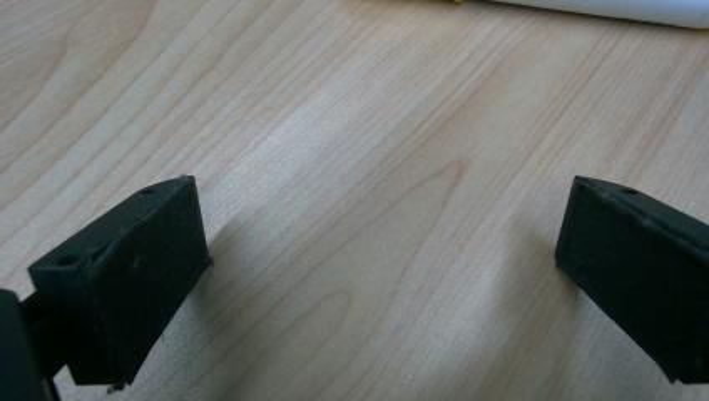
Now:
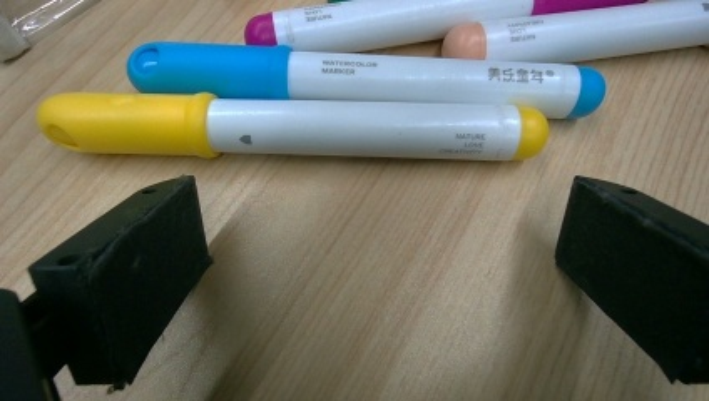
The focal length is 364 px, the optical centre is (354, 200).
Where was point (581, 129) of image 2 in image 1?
out of view
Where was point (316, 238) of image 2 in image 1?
[546, 109]
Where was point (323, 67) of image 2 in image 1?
out of view
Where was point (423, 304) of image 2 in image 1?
[644, 171]
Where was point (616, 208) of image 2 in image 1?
on the gripper
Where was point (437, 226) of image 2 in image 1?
[651, 114]
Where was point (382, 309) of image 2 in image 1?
[607, 169]
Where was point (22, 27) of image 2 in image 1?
out of view
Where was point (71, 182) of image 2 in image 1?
[330, 42]
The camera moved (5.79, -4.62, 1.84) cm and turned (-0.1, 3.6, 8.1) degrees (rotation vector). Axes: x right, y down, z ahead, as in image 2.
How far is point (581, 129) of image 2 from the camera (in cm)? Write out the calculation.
Same point in image 1: out of view, so can't triangulate
Depth by eye ≈ 11.1 cm
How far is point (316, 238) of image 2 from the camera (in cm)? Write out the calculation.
Same point in image 1: (546, 109)
Lens distortion: small
With the camera's turn undone = (546, 109) rotated by (0.1, -3.6, -8.1) degrees = (504, 87)
Parallax in x = 504 − 316 = 188 px
Pixels from centre = 504 − 354 = 150 px
Depth = (focal length × move right − pixels from centre × move ahead) ÷ parallax = (364 × 5.79 − 150 × 1.84) ÷ 188 = (2107.56 − 276) ÷ 188 = 1831.56 ÷ 188 = 9.7 cm
